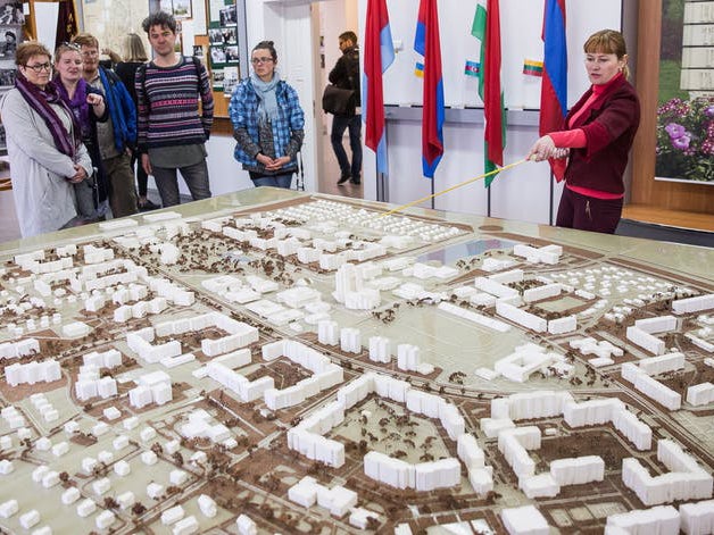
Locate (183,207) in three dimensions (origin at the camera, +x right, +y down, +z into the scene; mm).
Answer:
(-1132, -394, 4785)

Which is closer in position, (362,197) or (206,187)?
(206,187)

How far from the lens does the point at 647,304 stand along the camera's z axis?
2729 millimetres

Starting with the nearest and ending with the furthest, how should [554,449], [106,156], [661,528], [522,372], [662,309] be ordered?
[661,528] → [554,449] → [522,372] → [662,309] → [106,156]

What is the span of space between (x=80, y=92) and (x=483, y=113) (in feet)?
11.0

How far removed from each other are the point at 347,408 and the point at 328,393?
0.12 m

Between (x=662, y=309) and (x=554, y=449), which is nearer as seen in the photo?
(x=554, y=449)

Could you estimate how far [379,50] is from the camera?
6777mm

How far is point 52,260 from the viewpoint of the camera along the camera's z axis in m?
3.65

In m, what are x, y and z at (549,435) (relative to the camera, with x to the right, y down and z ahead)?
(0.49, 0.43, 1.88)

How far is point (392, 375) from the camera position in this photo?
227 centimetres

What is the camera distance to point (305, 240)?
153 inches

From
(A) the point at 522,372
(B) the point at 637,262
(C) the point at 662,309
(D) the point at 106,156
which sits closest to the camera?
(A) the point at 522,372

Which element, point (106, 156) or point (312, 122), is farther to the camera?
point (312, 122)

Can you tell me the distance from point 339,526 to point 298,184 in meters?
5.88

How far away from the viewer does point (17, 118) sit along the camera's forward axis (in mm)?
4508

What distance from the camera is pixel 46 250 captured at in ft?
12.6

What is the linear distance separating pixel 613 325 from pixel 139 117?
14.9ft

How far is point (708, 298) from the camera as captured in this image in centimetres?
269

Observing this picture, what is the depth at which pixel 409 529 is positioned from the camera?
1508 millimetres

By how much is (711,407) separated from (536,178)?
4655mm

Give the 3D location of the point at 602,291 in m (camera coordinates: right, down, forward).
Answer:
(0.97, 0.09, 2.89)

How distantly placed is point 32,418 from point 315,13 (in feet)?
24.2
